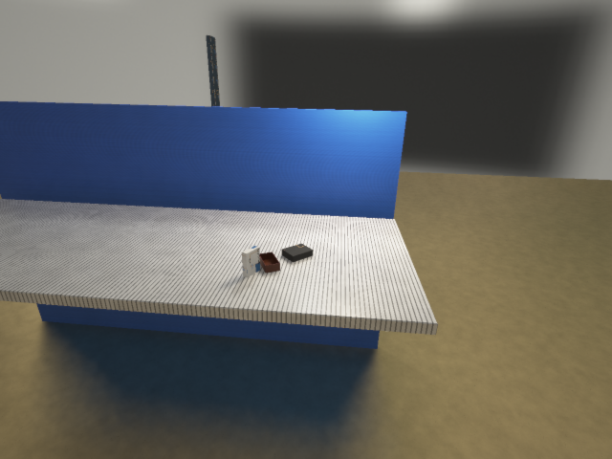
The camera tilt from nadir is 68°.
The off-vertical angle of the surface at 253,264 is 0°.
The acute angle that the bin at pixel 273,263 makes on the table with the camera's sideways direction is 69°.
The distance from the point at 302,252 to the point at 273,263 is 9 centimeters.
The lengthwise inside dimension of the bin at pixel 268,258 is 7 centimeters.
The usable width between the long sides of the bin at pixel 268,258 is 4 centimeters.
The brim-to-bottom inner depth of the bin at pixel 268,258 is 2 centimeters.
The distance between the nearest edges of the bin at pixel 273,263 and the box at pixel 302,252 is 3 centimeters.
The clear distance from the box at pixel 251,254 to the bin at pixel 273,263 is 1 centimeter.
